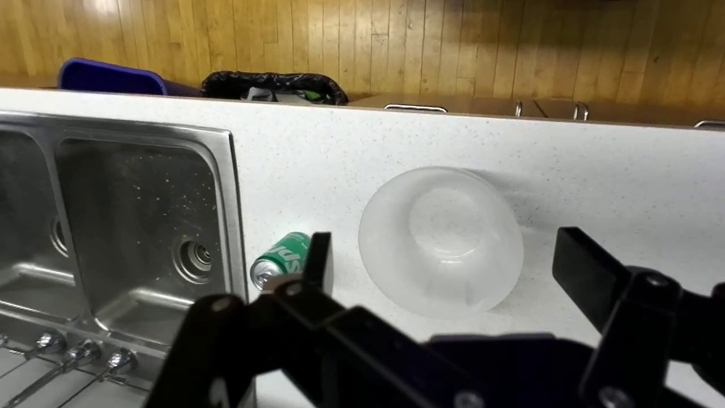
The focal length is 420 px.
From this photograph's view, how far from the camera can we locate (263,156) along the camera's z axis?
638 mm

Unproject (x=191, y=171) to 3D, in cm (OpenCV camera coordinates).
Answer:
(-31.9, -5.9, 76.0)

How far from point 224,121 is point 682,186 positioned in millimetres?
618

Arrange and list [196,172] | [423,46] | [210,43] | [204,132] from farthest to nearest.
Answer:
[210,43]
[423,46]
[196,172]
[204,132]

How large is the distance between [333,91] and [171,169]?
0.410 metres

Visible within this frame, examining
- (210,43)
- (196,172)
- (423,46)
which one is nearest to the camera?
(196,172)

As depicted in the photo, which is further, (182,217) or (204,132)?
(182,217)

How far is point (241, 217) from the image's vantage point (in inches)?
26.92

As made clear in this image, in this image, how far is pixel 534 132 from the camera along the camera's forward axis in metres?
0.517

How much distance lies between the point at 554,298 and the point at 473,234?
0.139m

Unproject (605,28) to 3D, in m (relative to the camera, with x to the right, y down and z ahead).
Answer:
(0.751, -0.550, 1.301)

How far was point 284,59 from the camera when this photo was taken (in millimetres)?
1625

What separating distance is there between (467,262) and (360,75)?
1140 millimetres

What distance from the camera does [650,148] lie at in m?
0.485

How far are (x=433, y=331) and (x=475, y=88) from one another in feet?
3.461

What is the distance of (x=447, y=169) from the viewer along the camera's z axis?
486mm

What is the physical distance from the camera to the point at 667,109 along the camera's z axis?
130.6 centimetres

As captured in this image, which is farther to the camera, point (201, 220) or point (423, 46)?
point (423, 46)

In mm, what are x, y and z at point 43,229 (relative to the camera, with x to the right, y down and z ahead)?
(-756, 58, 976)

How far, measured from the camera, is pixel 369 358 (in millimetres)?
84

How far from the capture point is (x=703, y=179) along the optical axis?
0.478 metres

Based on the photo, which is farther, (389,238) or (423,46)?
(423,46)

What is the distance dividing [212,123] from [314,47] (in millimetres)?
1043
